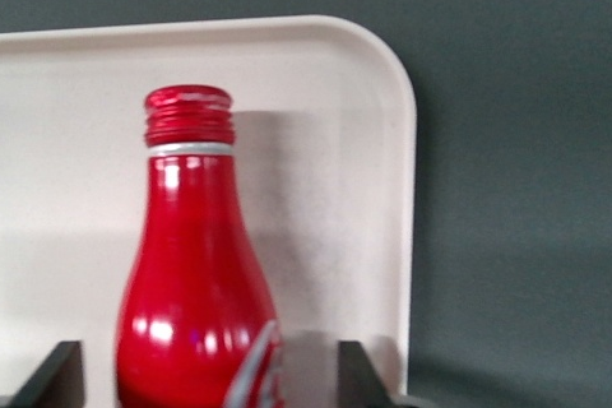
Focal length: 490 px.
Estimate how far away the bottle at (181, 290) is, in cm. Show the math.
Physical span ~ 4.3 cm
Opposite edges: (126, 293), (267, 286)
Apparent span = sqrt((267 - 126)**2 + (293 - 286)**2) = 141 px
Depth = focal length * physical span / apparent span = 490 * 4.3 / 141 = 14.9 cm
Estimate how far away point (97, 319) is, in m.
0.193
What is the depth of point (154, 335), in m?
0.138
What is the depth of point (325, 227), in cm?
17.4
